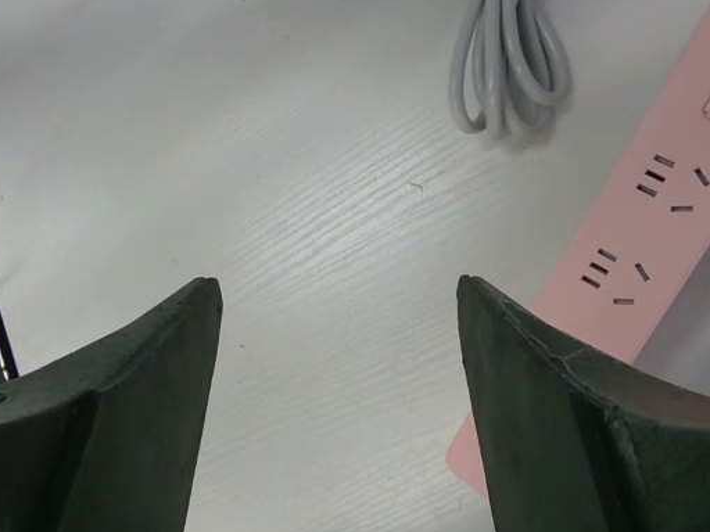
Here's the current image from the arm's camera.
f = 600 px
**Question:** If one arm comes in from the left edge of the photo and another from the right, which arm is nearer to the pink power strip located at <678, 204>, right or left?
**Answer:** right

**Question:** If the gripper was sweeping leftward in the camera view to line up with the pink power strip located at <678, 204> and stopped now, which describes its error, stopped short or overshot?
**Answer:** overshot

